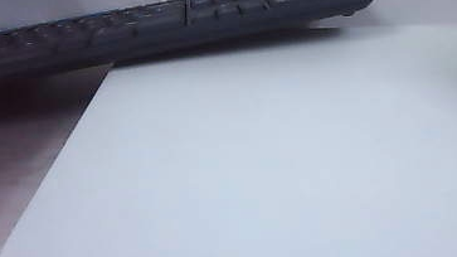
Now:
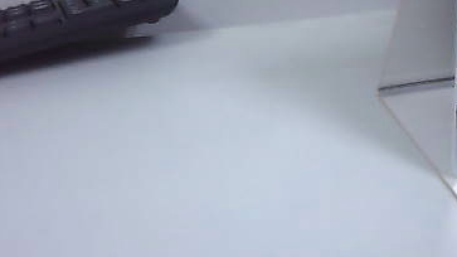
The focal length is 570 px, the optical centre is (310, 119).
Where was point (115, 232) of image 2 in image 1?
[318, 217]
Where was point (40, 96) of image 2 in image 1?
[242, 77]
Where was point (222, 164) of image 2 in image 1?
[418, 164]
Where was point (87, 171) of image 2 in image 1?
[288, 154]
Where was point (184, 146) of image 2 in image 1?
[379, 141]
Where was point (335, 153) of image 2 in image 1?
out of view
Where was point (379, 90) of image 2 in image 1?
out of view
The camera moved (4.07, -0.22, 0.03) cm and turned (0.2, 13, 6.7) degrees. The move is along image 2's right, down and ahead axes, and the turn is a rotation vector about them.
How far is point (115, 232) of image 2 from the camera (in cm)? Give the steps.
Match in image 1: (318, 217)
Lens distortion: small
Without the rotation = (318, 217) rotated by (-0.2, -13, -6.7) degrees = (199, 227)
Disparity in x = 199 − 115 = 84 px
Pixels from centre = 199 − 310 = -111 px
Depth = (focal length × move right − pixels from centre × move ahead) ÷ disparity = (570 × 4.07 − (-111) × 0.03) ÷ 84 = (2319.9 − (-3.33)) ÷ 84 = 2323.23 ÷ 84 = 27.7 cm
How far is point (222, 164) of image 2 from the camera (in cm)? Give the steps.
Match in image 1: (418, 164)
Lens distortion: small
Without the rotation = (418, 164) rotated by (-0.2, -13, -6.7) degrees = (292, 160)
Disparity in x = 292 − 222 = 70 px
Pixels from centre = 292 − 310 = -18 px
Depth = (focal length × move right − pixels from centre × move ahead) ÷ disparity = (570 × 4.07 − (-18) × 0.03) ÷ 70 = (2319.9 − (-0.54)) ÷ 70 = 2320.44 ÷ 70 = 33.1 cm
